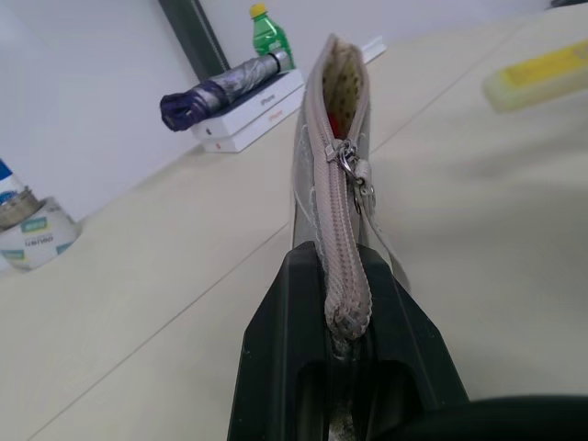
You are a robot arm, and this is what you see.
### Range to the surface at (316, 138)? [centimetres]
About 9.4 centimeters.

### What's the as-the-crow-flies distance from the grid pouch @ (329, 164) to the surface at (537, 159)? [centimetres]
About 22.1 centimeters.

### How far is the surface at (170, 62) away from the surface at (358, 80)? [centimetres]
About 84.5 centimeters.

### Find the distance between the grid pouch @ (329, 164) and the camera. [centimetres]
About 8.6 centimeters.

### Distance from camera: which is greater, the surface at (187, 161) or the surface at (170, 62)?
The surface at (170, 62).

